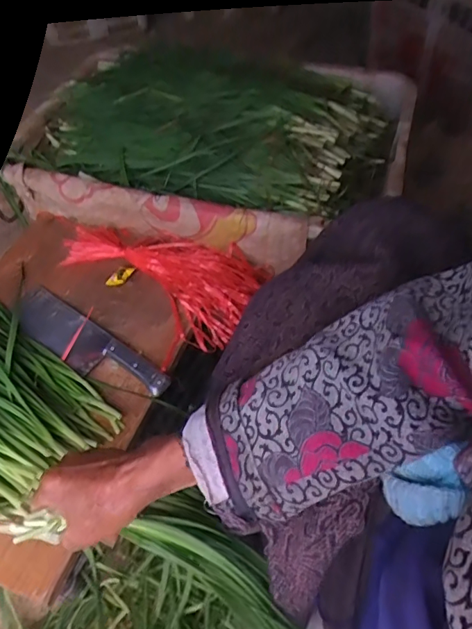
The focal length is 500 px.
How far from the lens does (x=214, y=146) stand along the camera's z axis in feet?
2.697

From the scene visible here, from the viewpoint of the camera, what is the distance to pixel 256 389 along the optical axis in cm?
37.6

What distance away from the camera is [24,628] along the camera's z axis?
71.9 centimetres

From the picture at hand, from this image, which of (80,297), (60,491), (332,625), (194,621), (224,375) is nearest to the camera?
(332,625)

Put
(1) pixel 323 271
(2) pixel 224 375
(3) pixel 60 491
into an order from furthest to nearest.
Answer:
1. (2) pixel 224 375
2. (1) pixel 323 271
3. (3) pixel 60 491

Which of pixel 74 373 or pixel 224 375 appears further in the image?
pixel 74 373

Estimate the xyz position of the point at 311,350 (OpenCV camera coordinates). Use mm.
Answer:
(55, 27, 363)

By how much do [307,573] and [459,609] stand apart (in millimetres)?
175

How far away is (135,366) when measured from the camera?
655 mm

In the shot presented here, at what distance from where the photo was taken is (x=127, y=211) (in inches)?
31.48

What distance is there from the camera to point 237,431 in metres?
0.368

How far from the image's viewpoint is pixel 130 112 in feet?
2.701

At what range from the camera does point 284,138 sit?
793 mm

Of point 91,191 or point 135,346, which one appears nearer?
point 135,346

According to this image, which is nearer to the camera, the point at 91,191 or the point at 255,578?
the point at 255,578

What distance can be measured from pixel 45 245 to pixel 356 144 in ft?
1.786

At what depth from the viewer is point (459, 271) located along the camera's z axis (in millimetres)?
362

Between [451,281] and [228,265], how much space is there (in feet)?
1.510

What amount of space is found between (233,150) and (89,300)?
331 mm

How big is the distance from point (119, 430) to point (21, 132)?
24.89 inches

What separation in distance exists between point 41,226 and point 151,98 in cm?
29.6

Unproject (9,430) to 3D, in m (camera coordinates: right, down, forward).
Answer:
(-0.258, 0.132, 0.567)

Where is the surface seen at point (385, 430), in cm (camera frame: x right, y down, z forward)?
(9.6, 7.4, 32.0)
